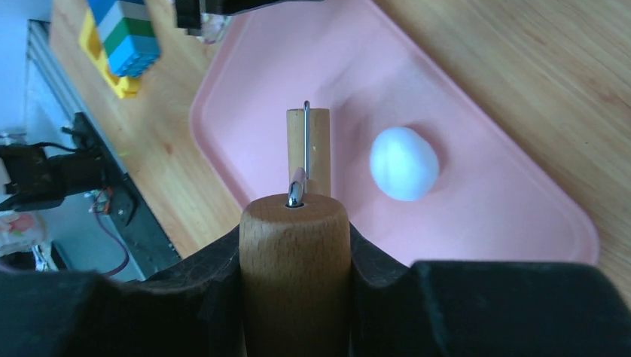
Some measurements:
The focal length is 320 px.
How far does the camera sit from the point at <156, 245>, in millimeters? Roughly is fine. Say it as you would aloud. four hundred seventy-nine millimetres
How far does the camera sit from the point at <78, 322>, in millimeters? Roughly is fine. Say it as you would aloud. thirty millimetres
How far does the camera sit from the point at <457, 203>, in millimeters? Roughly is fine. Say it as you would aloud. two hundred nineteen millimetres
